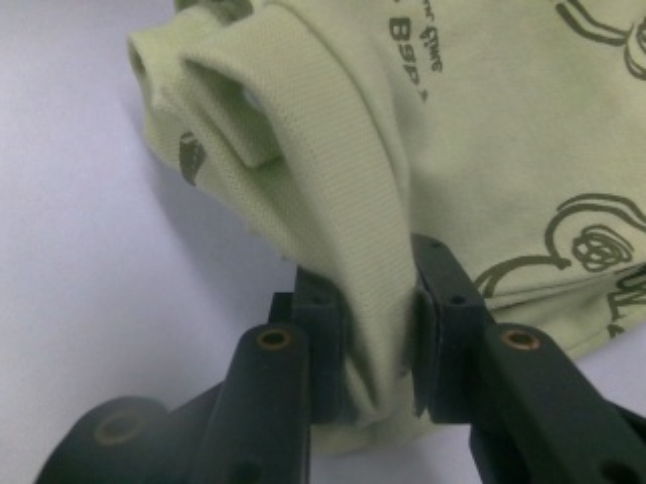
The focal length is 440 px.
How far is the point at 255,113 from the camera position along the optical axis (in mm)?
68

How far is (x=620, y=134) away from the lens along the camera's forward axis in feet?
0.322

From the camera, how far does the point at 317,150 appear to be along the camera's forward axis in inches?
2.65

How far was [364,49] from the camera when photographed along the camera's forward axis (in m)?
0.076

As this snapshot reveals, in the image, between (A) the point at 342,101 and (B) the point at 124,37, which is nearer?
(A) the point at 342,101

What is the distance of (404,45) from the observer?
0.277ft

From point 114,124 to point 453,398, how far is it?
0.389 ft

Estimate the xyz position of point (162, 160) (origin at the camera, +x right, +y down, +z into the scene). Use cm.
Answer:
(-4.5, -2.3, 12.5)

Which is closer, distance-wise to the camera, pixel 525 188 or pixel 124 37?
pixel 525 188

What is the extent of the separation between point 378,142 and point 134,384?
0.271 ft

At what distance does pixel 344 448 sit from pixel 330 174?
0.054 m

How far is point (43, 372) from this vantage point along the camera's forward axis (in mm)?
107

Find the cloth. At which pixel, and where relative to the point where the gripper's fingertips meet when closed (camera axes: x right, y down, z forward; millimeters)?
(372, 303), offset (-3, 4, -39)

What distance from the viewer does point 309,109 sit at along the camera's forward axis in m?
0.067

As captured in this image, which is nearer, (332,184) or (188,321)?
(332,184)

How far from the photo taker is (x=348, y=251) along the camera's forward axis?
71 millimetres

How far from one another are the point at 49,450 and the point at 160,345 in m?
0.033

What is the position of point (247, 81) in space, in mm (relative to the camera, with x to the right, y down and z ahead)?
(-11, -24, 65)
